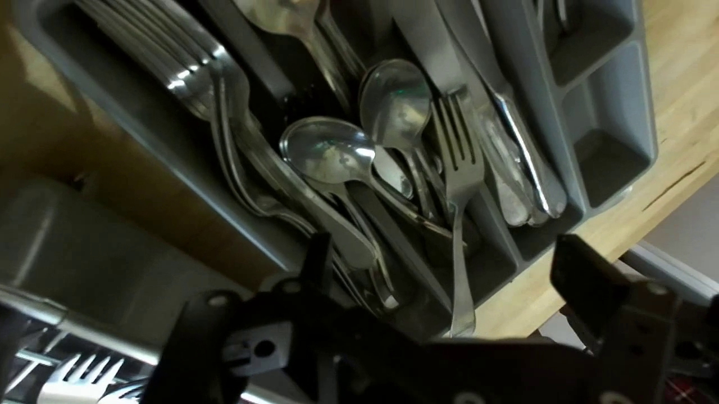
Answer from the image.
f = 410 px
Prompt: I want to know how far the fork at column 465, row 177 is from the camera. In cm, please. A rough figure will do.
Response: 24 cm.

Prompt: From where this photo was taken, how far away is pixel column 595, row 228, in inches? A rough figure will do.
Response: 16 in.

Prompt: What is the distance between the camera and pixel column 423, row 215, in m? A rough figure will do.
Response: The depth is 0.28 m.

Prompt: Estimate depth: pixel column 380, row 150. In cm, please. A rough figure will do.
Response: 25 cm, roughly.

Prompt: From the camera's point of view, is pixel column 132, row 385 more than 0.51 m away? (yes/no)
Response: no

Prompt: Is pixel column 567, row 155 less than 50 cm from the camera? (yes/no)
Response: yes

